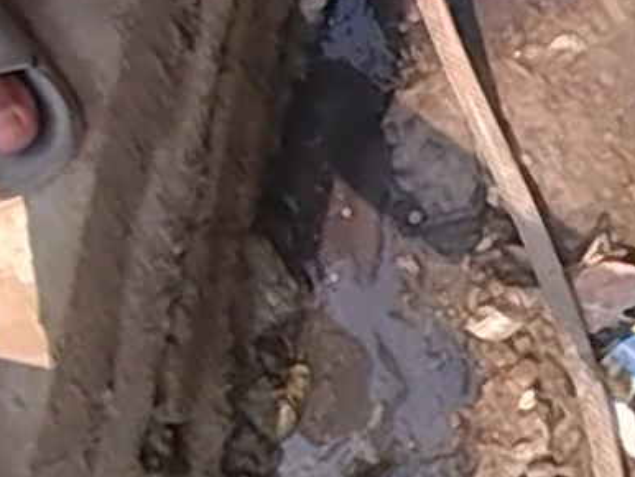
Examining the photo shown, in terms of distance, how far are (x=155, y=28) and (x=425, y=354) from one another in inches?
15.05

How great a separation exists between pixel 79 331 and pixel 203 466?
24.8 cm

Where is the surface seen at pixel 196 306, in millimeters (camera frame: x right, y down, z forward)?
(-77, 44, 754)

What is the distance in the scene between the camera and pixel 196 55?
67.6 cm

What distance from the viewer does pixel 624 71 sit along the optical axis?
0.90 metres

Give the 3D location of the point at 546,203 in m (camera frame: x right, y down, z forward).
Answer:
(0.179, -0.027, 0.895)

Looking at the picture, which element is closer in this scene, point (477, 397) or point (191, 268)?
point (191, 268)

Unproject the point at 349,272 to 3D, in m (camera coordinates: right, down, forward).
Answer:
(0.025, 0.026, 0.907)

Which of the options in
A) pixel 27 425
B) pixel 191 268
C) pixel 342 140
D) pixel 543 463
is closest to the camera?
pixel 27 425

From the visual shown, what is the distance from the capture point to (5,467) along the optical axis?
551 millimetres

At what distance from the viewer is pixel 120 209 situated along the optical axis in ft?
2.01

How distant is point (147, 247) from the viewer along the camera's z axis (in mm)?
656

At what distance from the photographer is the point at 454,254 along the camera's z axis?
35.42 inches

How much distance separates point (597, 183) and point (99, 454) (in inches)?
17.86

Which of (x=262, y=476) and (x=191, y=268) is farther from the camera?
(x=262, y=476)

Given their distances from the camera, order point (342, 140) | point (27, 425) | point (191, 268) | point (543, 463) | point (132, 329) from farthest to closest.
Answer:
point (342, 140), point (543, 463), point (191, 268), point (132, 329), point (27, 425)

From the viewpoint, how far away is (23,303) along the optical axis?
0.57 m

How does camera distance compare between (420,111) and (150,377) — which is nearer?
(150,377)

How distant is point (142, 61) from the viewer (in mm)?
607

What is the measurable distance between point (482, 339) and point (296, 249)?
161mm

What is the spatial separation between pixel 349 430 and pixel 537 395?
0.14 metres

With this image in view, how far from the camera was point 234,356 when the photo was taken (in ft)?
2.72

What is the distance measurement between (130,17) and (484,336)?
0.41 meters
